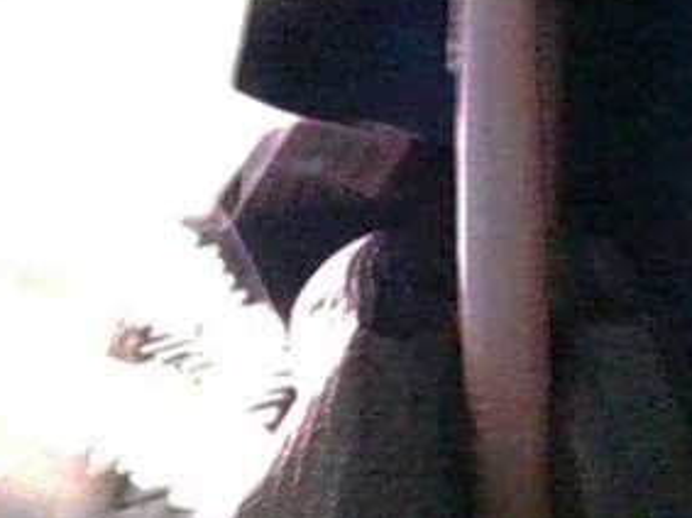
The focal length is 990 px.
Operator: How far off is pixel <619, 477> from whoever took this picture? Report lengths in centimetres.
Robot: 6.2 centimetres
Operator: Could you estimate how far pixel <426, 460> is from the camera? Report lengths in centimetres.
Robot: 6.5 centimetres
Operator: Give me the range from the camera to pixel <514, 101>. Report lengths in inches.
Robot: 3.1 inches
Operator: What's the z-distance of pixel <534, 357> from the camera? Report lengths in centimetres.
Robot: 7.1 centimetres
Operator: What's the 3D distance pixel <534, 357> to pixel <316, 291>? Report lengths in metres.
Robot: 0.018 metres
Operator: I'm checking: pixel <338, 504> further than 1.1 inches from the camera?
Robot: yes
